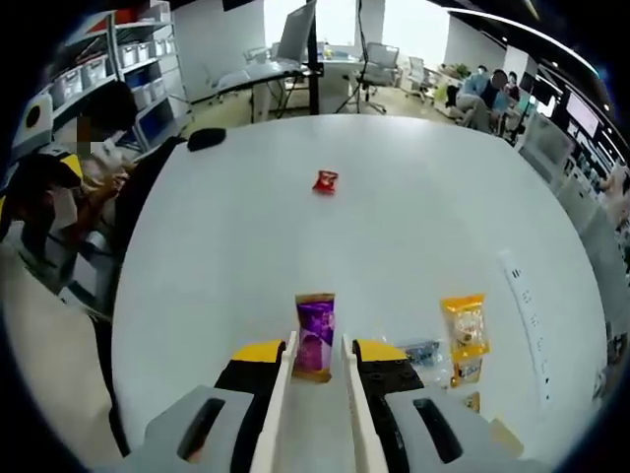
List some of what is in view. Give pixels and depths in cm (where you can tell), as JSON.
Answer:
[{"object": "white table", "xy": [394, 227], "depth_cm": 25.3}, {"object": "purple snack packet", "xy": [315, 333], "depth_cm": 16.7}, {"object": "yellow packet", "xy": [464, 335], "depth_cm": 15.7}, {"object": "small bluish packet", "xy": [423, 352], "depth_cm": 15.8}, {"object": "red packet", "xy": [326, 181], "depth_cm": 28.4}, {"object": "power strip", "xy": [522, 294]}]

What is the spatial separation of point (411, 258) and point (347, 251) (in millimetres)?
77

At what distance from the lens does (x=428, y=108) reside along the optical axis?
268.1 cm

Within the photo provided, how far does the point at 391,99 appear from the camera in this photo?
2.750 m

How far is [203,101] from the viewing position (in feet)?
9.899

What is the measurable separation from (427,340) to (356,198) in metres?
0.200

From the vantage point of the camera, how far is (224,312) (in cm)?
19.2

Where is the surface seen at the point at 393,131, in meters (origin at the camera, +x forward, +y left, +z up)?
(0.412, -0.173, 0.259)

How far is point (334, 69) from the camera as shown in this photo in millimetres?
1339

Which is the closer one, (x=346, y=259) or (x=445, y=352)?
(x=445, y=352)

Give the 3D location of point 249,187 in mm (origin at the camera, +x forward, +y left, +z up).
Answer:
(295, 104, 84)

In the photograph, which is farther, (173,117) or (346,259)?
(173,117)

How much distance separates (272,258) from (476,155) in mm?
555

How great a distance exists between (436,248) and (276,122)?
434 millimetres

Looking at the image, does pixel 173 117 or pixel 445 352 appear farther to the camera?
pixel 173 117

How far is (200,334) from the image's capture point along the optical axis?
177 mm

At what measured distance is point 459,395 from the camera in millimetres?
134

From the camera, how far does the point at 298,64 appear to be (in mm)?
442
